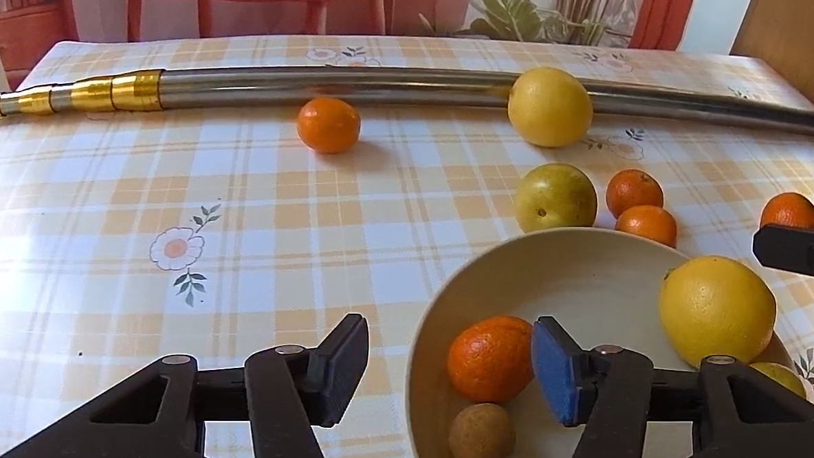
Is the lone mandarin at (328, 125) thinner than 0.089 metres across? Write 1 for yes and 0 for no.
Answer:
1
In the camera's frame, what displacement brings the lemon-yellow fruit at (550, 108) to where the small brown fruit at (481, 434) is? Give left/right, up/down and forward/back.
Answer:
left by 0.055 metres, down by 0.148 metres and back by 0.159 metres
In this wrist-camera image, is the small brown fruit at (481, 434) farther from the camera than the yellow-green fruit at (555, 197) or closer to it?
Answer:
closer
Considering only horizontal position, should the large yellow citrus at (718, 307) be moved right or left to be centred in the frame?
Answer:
left
